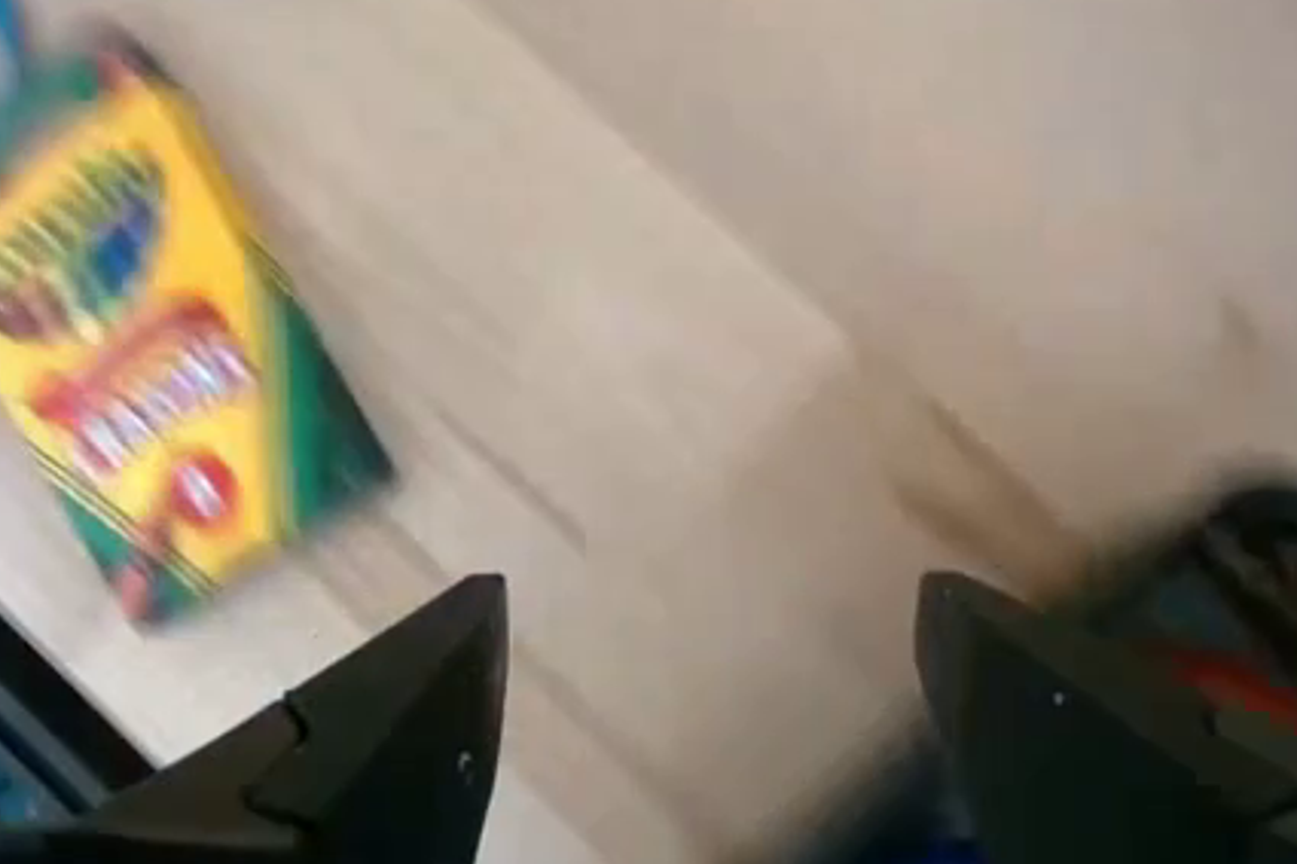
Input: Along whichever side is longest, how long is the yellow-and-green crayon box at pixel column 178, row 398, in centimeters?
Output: 11.5 cm
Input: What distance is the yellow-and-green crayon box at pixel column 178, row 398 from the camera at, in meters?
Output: 0.213 m
